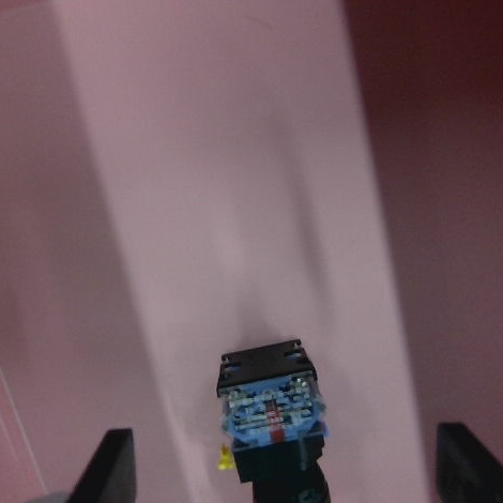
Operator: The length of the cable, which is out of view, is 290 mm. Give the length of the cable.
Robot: The cable is 290 mm long.
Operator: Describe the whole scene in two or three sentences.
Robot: A small device with a black top, a translucent blue middle section and a dark lower part sits near the bottom centre of the view, with a small yellow bit at its left side. Behind it is a plain, pale pinkish surface forming a wide slanted band, with a dark reddish area to the right and a duller pinkish area to the left. Dark, blurry gripper fingers show at the lower left and lower right edges.
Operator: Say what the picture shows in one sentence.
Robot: The picture shows a small black and translucent blue component in front of a pale pinkish surface, with dark gripper fingers at the lower edges.
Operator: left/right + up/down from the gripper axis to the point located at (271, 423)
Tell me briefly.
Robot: 0.3cm to the left and 0.1cm up, then it's aligned.
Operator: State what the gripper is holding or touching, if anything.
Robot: The gripper doesn't appear to be holding or touching anything.
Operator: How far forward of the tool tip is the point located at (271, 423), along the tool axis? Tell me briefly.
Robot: Looks like 0.7cm.
